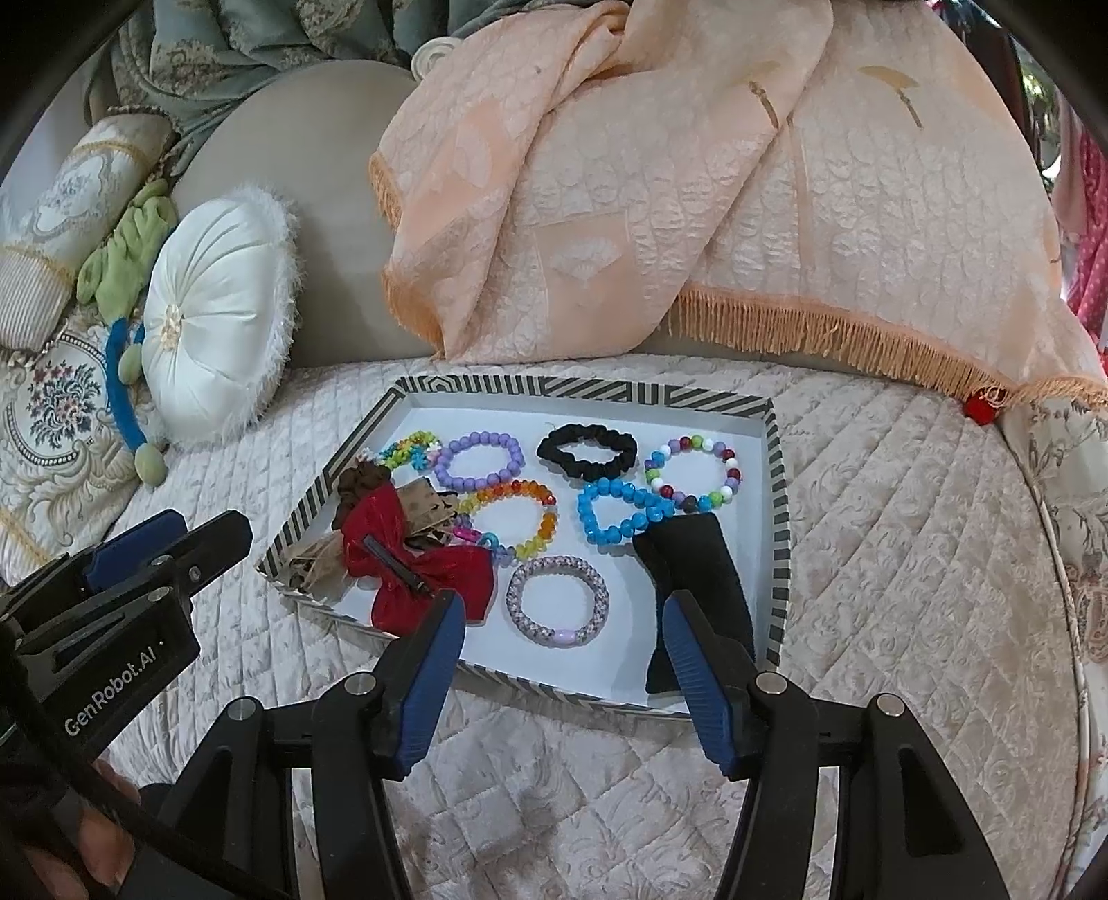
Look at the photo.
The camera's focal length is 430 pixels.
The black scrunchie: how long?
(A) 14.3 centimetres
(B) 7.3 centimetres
B
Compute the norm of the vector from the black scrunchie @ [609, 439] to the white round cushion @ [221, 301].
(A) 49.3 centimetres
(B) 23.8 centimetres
A
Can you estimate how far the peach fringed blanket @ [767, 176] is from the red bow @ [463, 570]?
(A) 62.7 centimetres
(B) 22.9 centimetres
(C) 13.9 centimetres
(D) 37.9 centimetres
D
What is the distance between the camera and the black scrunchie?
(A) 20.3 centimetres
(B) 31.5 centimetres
B
